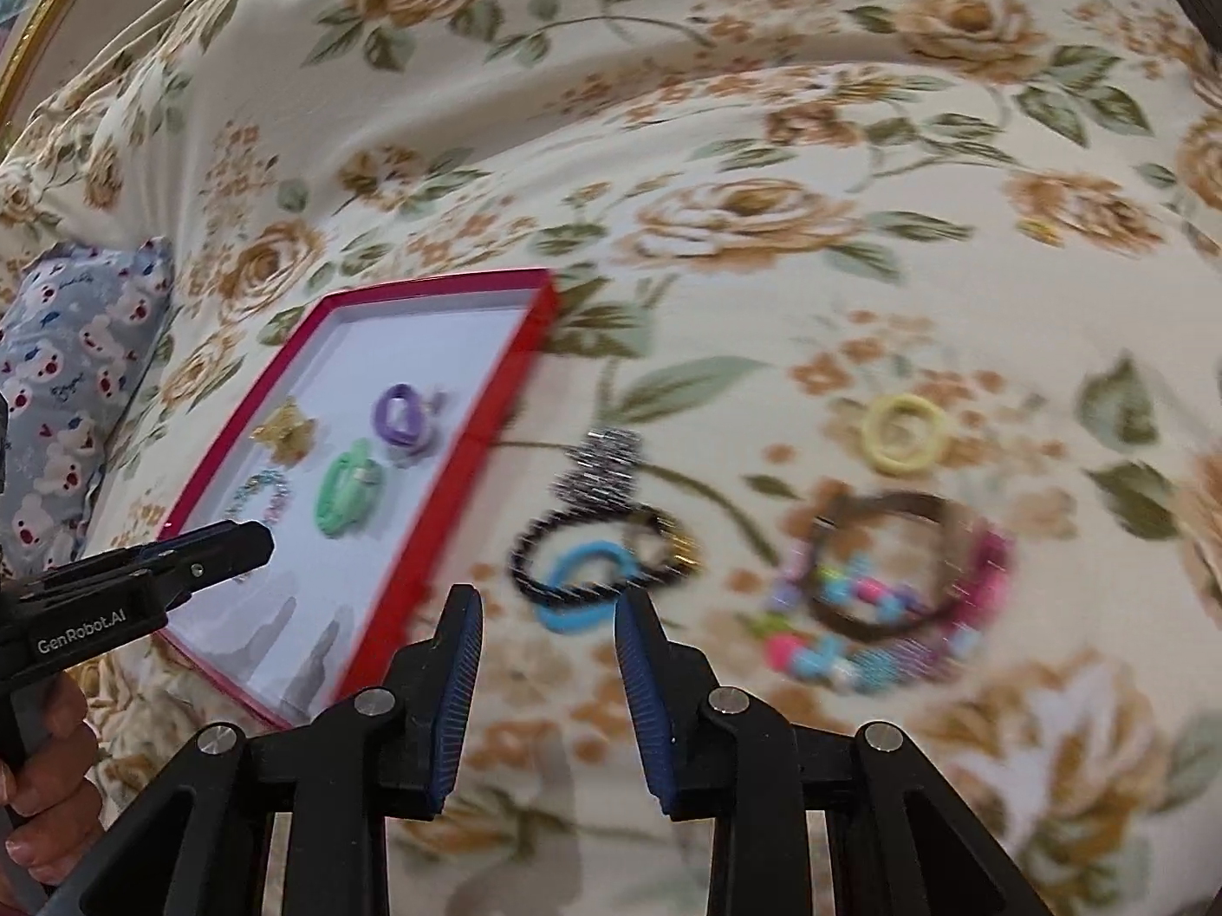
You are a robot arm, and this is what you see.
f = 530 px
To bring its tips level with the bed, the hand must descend 2.9 in.
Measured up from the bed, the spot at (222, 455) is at 1.2 in.
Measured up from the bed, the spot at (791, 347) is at 0.0 in.
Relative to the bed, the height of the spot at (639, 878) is 1.1 in.
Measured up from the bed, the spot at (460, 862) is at 1.3 in.
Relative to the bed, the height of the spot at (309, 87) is 7.3 in.
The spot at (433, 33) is 6.5 in above the bed.
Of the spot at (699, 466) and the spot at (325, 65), the spot at (699, 466) is lower.
